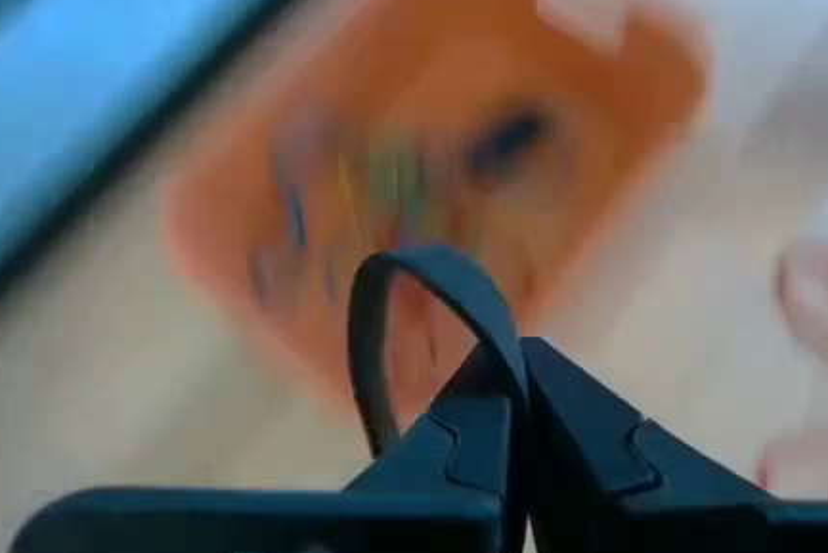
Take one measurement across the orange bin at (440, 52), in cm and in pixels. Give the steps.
Physical size ~ 20.6 cm
Edge pixels: (258, 336), (548, 23)
Apparent size = sqrt((548 - 258)**2 + (336 - 23)**2) = 427 px
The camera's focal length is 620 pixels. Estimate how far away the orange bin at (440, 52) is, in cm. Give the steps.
Depth = focal length * physical size / apparent size = 620 * 20.6 / 427 = 29.9 cm
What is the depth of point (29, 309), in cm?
30.6
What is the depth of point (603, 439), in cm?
6.9
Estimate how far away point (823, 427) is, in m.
0.266
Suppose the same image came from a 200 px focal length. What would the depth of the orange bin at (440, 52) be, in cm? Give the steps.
Depth = focal length * physical size / apparent size = 200 * 20.6 / 427 = 9.6 cm
